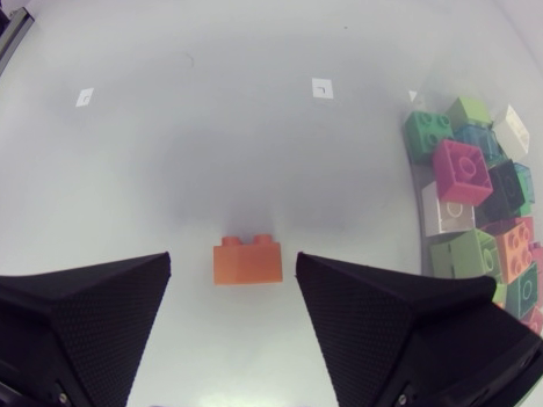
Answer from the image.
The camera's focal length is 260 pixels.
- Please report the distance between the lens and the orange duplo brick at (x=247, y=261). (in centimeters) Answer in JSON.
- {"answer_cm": 11.9}
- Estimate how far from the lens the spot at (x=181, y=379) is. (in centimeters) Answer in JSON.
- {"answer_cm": 13.0}
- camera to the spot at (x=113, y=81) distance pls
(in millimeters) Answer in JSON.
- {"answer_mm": 177}
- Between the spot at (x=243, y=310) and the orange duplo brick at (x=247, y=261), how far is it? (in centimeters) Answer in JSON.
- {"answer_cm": 4.3}
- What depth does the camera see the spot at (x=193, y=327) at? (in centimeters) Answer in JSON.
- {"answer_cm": 13.9}
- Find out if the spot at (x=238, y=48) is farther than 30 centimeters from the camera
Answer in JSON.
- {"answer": false}
